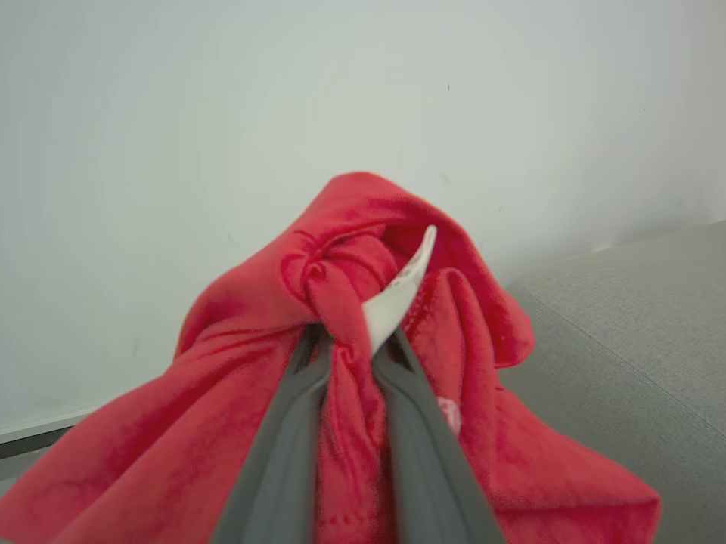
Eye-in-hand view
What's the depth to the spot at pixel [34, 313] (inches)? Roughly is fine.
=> Somewhere near 22 in.
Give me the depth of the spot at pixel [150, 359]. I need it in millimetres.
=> Around 677 mm.
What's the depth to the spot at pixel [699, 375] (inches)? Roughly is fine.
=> The depth is 17 in.
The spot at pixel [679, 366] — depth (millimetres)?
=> 454 mm or so.
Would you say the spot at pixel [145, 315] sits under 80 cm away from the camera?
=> yes
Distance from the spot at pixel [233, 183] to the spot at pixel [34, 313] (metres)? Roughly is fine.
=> approx 0.39 m
